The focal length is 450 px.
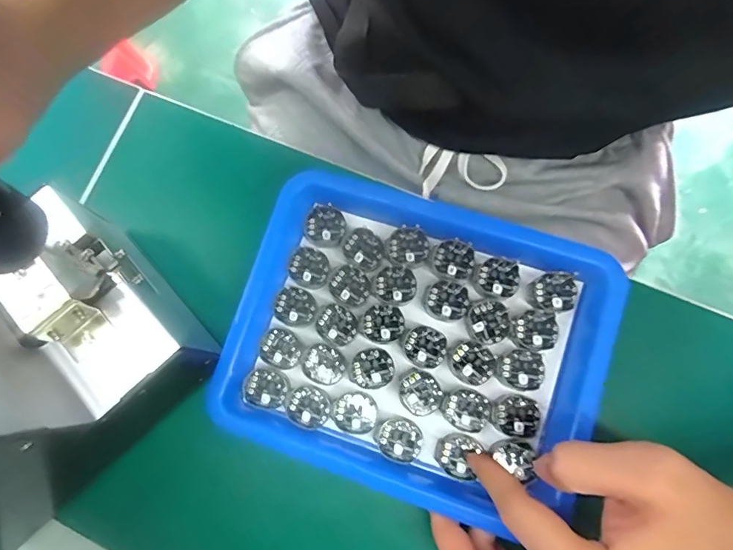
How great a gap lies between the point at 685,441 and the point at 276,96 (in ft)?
1.425

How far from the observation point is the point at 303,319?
0.284 metres

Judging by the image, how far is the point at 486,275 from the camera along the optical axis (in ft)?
0.945

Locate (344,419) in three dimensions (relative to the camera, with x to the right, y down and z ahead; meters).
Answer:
(-0.014, 0.089, 0.269)

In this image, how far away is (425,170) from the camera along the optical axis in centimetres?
41.4

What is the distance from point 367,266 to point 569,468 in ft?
0.513

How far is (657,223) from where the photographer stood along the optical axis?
0.443 metres

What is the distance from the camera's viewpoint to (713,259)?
1.108 meters

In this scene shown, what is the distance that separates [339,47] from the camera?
1.229 ft

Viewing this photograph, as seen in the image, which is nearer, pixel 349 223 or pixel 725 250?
pixel 349 223

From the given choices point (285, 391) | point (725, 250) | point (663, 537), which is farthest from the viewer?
point (725, 250)

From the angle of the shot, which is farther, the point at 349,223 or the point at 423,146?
the point at 423,146

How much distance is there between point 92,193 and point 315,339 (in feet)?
0.650

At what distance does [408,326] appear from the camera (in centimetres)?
28.2

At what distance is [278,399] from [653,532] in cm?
19.4

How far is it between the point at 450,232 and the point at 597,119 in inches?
4.88

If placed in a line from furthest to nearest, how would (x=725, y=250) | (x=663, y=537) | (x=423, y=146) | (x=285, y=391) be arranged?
(x=725, y=250)
(x=423, y=146)
(x=285, y=391)
(x=663, y=537)

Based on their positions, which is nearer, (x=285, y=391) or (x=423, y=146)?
(x=285, y=391)

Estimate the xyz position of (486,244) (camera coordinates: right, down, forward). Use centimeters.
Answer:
(7.6, -1.9, 29.5)

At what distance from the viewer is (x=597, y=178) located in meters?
0.398

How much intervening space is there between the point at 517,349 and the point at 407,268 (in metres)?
0.083

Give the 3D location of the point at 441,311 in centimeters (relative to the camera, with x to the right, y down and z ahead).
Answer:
(4.6, 2.3, 28.4)

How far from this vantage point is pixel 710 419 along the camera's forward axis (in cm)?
28.0
